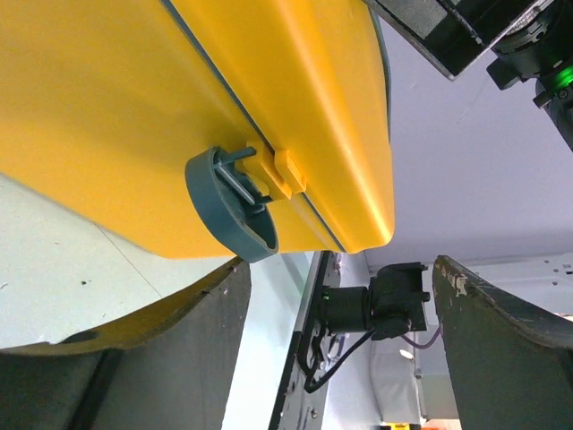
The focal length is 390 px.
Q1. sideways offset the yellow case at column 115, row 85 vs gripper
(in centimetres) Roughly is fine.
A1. 7 left

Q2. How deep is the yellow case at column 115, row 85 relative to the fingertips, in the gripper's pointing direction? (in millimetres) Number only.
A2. 23

